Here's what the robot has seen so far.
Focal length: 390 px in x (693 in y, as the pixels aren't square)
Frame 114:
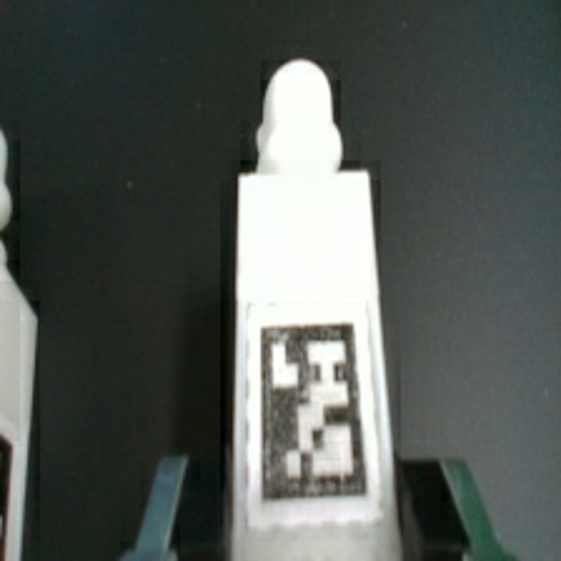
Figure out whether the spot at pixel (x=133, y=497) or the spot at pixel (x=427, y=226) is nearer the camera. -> the spot at pixel (x=133, y=497)
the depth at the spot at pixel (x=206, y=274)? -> 117 millimeters
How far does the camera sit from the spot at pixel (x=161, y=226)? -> 120 millimeters
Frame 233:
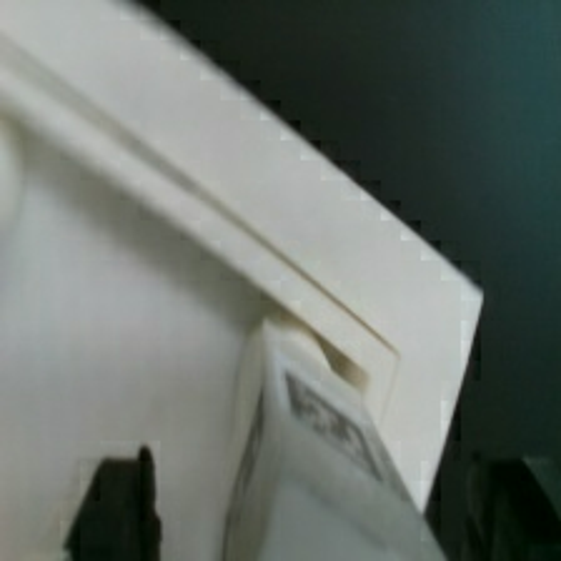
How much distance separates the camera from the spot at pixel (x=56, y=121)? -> 112 millimeters
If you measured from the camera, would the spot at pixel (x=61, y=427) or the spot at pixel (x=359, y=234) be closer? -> the spot at pixel (x=359, y=234)
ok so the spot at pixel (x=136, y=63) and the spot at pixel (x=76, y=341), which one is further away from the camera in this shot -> the spot at pixel (x=76, y=341)
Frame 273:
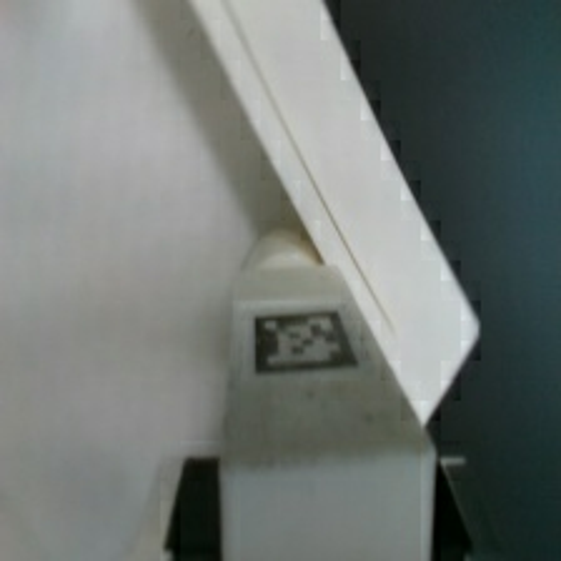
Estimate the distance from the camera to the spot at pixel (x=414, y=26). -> 143 millimeters
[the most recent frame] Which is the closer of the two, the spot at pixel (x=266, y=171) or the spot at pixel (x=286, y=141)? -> the spot at pixel (x=286, y=141)
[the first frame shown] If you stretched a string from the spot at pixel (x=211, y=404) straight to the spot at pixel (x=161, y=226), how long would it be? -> 36 millimeters
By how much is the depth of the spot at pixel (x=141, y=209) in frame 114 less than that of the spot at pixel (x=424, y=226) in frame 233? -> 29 millimeters
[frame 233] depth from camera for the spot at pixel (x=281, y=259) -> 118 millimeters
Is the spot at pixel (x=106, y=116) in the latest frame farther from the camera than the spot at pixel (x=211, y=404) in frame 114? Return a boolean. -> true
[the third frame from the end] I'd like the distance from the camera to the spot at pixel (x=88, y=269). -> 114 millimeters
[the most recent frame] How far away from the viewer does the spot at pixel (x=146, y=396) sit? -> 150 millimeters
